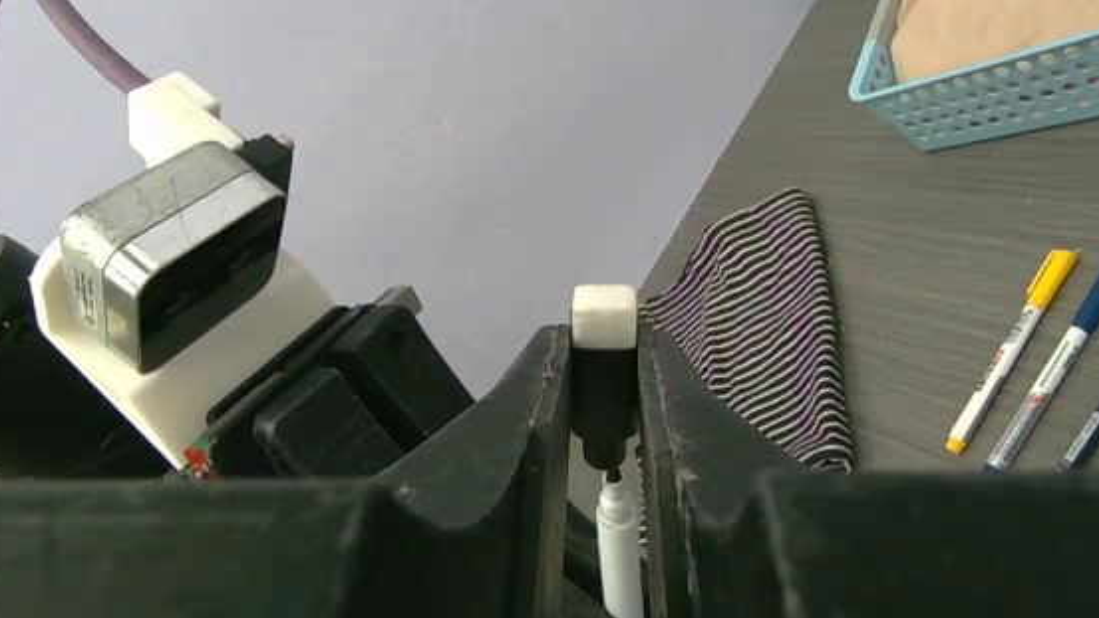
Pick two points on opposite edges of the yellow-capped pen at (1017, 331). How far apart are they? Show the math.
Real size ≈ 13.7 cm
Endpoints: (948, 447), (1066, 251)
Apparent size = √((1066 - 948)² + (447 - 251)²) = 229 px
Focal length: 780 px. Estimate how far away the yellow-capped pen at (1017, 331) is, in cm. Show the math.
Depth = focal length × real size / apparent size = 780 × 13.7 / 229 = 46.7 cm
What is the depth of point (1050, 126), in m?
0.535
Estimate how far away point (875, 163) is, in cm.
65.8
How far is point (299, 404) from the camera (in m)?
0.184
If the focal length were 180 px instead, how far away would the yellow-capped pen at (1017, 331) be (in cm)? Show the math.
Depth = focal length × real size / apparent size = 180 × 13.7 / 229 = 10.8 cm
